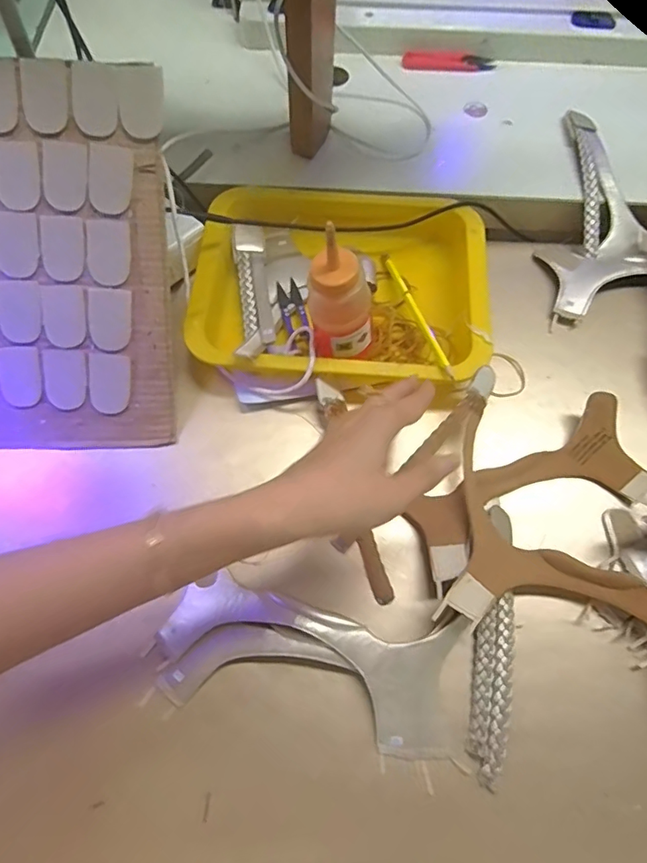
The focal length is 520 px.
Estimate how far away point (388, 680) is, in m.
0.35
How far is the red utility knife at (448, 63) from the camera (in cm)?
58.6
